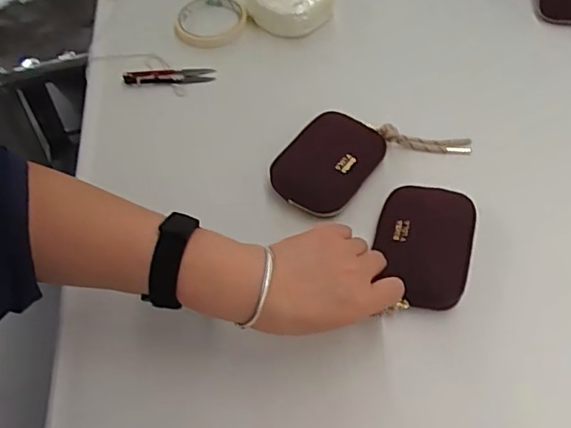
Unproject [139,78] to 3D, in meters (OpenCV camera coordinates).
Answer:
(-0.170, -0.158, 0.648)

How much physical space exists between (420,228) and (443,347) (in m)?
0.12

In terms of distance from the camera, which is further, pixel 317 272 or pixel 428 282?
pixel 428 282

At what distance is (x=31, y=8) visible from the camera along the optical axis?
1238 millimetres

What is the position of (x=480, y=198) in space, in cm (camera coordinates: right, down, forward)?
(19.5, -1.6, 55.7)

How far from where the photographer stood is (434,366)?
0.52 metres

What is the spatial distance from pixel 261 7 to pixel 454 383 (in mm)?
471

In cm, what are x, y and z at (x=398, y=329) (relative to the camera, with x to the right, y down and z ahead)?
(10.7, 10.9, 52.8)

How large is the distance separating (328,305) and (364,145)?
0.21 meters

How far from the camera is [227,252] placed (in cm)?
39.9

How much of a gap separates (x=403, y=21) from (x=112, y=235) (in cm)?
60.2

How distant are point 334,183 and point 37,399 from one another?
0.36 m

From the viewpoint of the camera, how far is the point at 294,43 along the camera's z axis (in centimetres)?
68.3

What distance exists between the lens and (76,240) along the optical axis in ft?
1.29

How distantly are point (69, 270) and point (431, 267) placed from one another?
29.4cm

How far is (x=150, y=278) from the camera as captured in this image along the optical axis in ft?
1.32

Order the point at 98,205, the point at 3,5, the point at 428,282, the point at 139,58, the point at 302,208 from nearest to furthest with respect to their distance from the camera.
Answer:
the point at 98,205, the point at 428,282, the point at 302,208, the point at 139,58, the point at 3,5

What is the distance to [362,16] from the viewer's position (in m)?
0.87

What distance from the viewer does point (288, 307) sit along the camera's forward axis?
0.40 m

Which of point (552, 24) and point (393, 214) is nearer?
point (393, 214)

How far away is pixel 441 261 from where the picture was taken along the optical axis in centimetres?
48.5

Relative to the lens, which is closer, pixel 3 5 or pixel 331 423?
pixel 331 423

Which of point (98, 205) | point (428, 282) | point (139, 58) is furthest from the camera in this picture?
point (139, 58)
